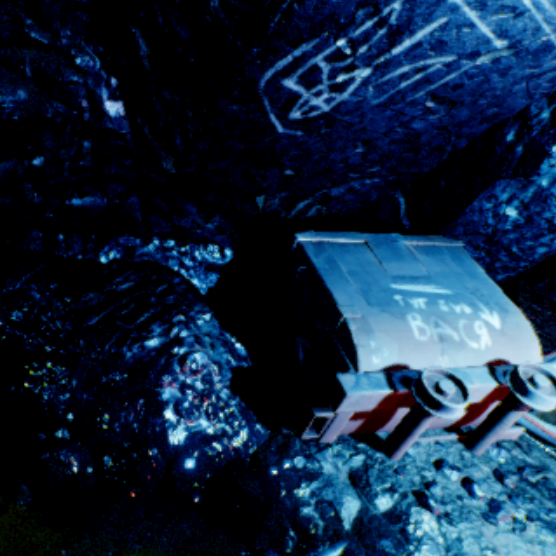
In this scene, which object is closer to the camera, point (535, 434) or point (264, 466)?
point (264, 466)

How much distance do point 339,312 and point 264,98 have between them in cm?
131

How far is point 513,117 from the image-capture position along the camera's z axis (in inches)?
151

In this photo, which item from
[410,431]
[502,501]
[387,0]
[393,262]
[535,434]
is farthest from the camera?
[535,434]

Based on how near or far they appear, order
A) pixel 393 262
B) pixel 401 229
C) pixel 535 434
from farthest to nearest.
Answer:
pixel 401 229 > pixel 535 434 > pixel 393 262

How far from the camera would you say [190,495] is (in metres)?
2.65

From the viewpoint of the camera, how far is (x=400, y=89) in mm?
3419

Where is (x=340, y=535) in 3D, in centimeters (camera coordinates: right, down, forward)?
(29, 129, 282)

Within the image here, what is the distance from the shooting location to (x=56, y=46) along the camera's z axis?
3.28 m

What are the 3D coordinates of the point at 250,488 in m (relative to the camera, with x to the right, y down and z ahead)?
(-0.16, 1.08, 2.81)

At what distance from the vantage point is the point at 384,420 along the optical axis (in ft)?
11.0

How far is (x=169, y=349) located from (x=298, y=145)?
167cm

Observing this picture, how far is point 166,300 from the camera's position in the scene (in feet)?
10.3

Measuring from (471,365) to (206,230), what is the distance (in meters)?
1.80

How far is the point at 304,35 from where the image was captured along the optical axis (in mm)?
2918

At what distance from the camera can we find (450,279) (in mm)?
3880

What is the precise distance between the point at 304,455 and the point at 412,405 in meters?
0.65

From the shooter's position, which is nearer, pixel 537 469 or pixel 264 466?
pixel 264 466

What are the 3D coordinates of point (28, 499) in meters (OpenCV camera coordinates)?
(-1.11, 0.98, 2.28)

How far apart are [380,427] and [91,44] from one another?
2925 mm

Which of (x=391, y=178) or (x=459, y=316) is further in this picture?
(x=391, y=178)

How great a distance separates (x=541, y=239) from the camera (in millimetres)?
4128

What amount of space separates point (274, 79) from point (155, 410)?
1.91 meters
